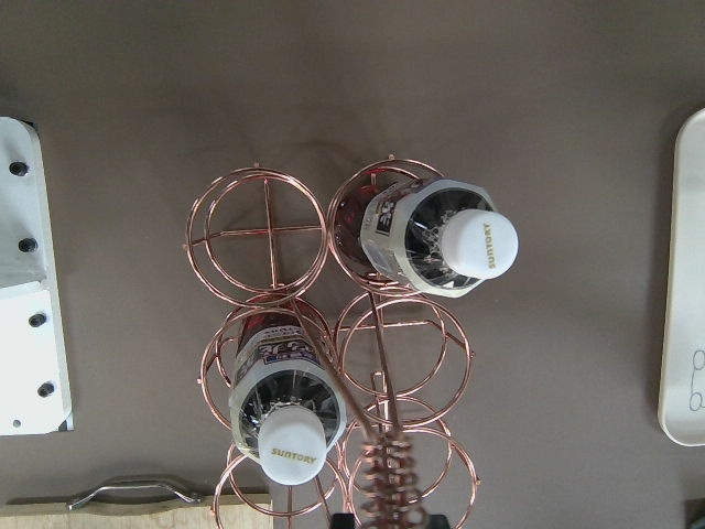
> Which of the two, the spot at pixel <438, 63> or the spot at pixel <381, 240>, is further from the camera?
spot at pixel <438, 63>
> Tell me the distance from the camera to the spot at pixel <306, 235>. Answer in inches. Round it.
17
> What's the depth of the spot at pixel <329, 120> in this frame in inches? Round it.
16
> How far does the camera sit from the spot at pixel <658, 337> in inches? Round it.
18
